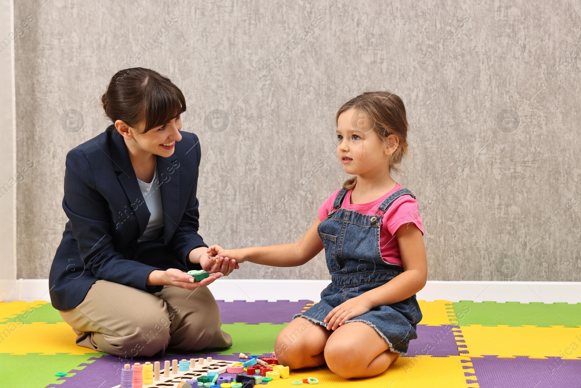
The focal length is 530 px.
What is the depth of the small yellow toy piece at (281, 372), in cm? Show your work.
Opposite edges: (273, 370), (289, 370)
True span: about 4.4 cm
Span in the image = 289 - 273 = 16 px
Depth = focal length * true span / span in the image = 530 * 4.4 / 16 = 145.8 cm
